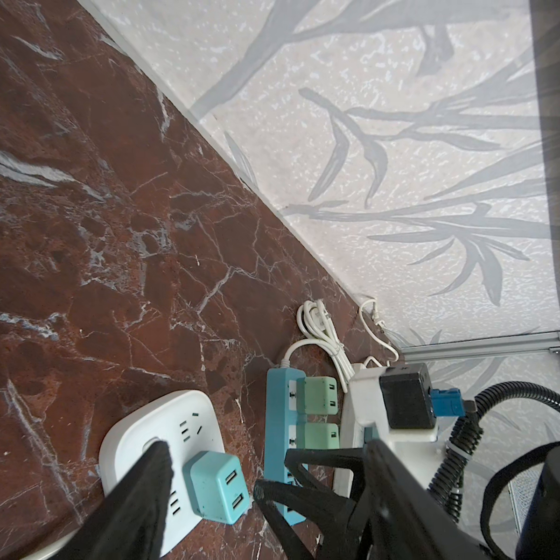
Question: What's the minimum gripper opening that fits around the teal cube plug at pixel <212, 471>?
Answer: roughly 1.9 inches

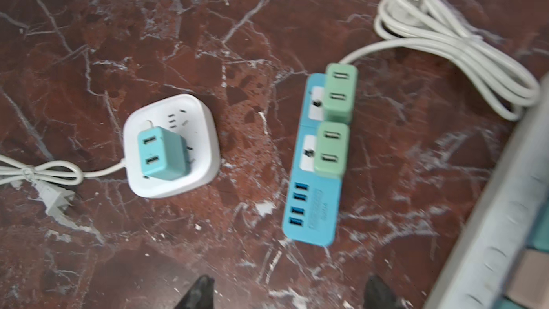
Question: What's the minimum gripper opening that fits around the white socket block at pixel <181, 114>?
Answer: roughly 4.2 inches

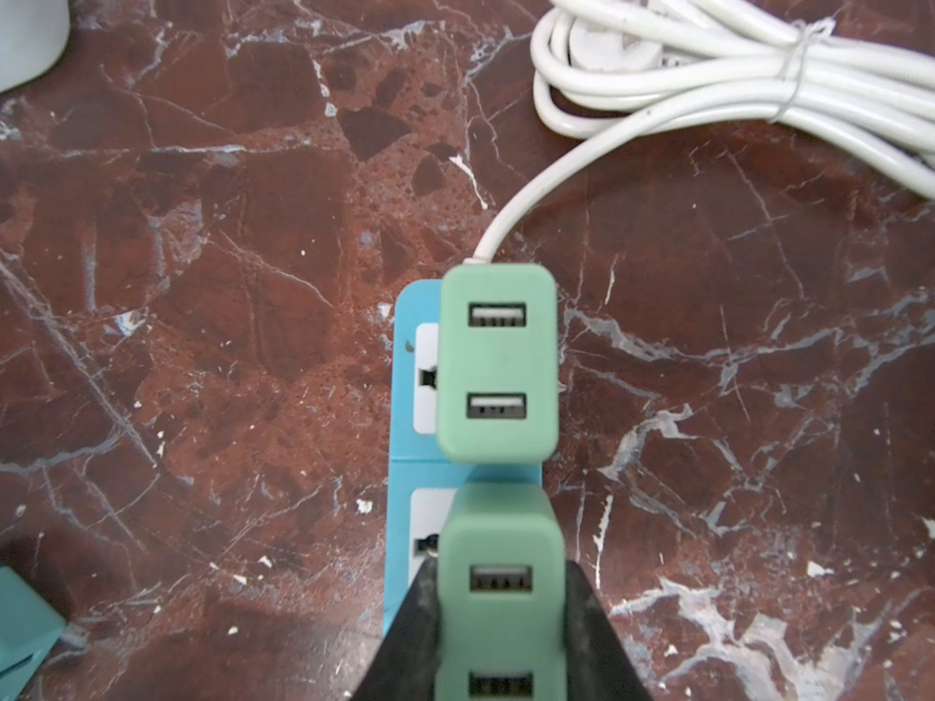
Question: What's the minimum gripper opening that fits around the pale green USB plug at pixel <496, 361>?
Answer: roughly 1.0 inches

